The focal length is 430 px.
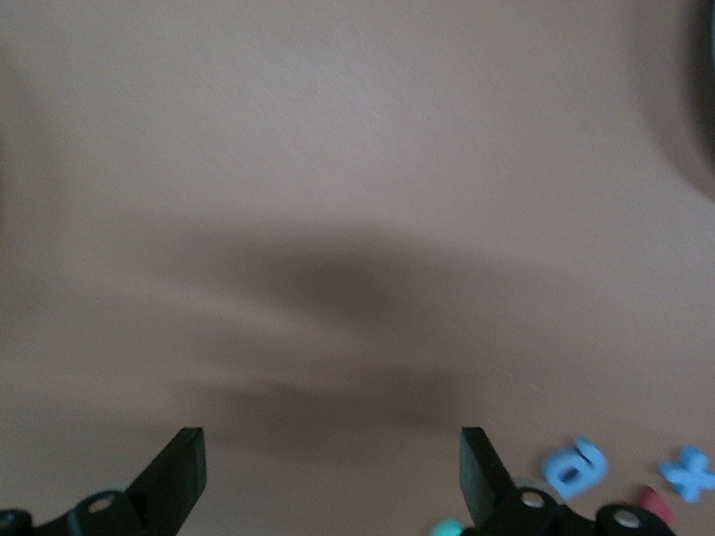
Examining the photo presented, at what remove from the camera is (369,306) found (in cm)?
21.9

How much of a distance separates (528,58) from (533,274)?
0.103m

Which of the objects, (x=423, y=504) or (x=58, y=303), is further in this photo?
(x=423, y=504)

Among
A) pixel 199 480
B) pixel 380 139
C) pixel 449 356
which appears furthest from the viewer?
pixel 449 356

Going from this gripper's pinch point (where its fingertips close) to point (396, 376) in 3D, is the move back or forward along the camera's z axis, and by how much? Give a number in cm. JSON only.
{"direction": "forward", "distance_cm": 6.4}

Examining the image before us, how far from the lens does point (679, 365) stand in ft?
0.769

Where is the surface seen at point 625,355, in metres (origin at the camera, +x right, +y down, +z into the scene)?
(0.142, 0.045, 0.232)

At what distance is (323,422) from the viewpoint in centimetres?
23.1

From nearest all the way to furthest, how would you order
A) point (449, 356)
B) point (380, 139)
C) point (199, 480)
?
1. point (199, 480)
2. point (380, 139)
3. point (449, 356)

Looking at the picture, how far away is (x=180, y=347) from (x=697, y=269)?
27.0 centimetres

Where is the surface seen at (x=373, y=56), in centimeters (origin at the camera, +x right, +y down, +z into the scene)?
(0.6, -9.8, 19.6)

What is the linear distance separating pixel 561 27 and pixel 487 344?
15.5 centimetres

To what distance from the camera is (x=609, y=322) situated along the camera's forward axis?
227mm

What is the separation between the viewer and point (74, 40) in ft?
0.618

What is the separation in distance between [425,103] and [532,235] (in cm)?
8.3

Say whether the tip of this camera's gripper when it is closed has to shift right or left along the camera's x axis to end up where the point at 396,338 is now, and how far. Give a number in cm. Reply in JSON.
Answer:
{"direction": "right", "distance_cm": 2.8}

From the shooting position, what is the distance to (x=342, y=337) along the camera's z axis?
0.222m

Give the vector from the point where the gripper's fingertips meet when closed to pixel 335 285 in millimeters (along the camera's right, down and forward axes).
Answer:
(-2, -56, 52)

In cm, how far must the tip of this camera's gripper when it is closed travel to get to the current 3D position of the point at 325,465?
8.4

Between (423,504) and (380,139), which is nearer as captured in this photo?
(380,139)

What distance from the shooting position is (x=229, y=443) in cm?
23.1

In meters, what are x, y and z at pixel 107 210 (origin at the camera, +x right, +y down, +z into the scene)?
(-0.120, -0.030, 0.203)

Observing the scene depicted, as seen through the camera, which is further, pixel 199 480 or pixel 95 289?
pixel 95 289

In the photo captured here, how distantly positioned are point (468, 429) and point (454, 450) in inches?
4.18

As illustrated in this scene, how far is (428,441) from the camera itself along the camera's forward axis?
0.236 metres

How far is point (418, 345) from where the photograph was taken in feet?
0.737

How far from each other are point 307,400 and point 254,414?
29 mm
